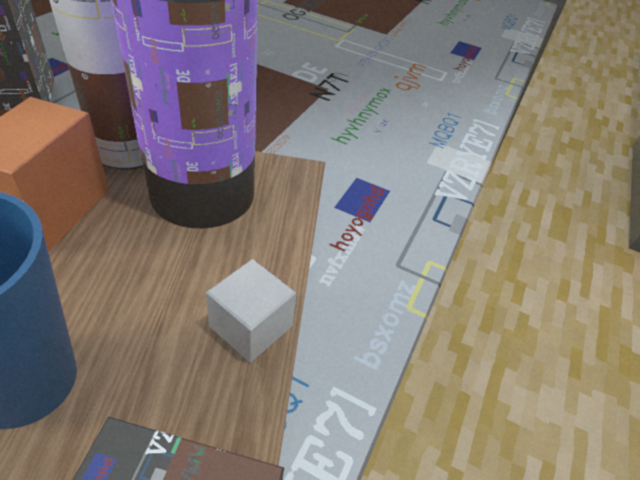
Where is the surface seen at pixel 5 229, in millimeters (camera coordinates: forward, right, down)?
(209, -136, -5)

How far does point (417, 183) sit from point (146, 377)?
25.4 centimetres

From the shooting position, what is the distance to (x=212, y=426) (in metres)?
0.241

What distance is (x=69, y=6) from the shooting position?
279 mm

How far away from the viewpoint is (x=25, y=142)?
10.89 inches

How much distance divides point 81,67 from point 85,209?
0.092m

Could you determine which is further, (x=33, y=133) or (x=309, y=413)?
(x=33, y=133)

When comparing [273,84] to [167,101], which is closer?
[167,101]

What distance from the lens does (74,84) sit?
0.324 m

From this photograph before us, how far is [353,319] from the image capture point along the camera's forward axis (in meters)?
0.297

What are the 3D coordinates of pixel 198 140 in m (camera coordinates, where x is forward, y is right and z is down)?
(0.282, -0.071, -0.058)

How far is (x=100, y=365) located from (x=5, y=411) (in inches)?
1.94

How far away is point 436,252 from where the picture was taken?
0.345m

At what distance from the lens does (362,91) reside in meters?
0.495

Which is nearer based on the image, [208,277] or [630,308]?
[208,277]

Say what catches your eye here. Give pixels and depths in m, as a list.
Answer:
- cube (251, 309): 0.251 m

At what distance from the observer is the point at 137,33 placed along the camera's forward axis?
0.792 feet

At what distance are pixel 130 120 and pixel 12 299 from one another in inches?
7.73
